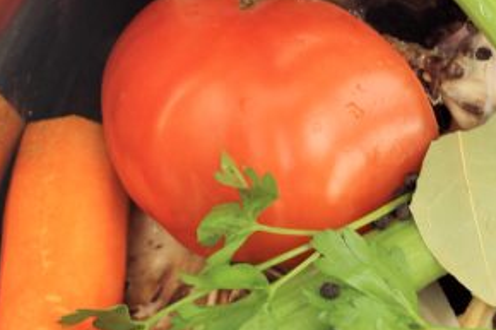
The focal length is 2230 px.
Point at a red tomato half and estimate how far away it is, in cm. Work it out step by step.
Position in the image: (260, 111)
Endpoints: (103, 91), (435, 132)
Apparent size = √((435 − 103)² + (132 − 91)²) = 335 px
Real size ≈ 7.4 cm
Depth = focal length × real size ÷ apparent size = 2230 × 7.4 ÷ 335 = 49.3 cm
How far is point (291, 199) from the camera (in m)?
0.49
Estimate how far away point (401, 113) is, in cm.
49.4
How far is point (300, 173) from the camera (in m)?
0.49
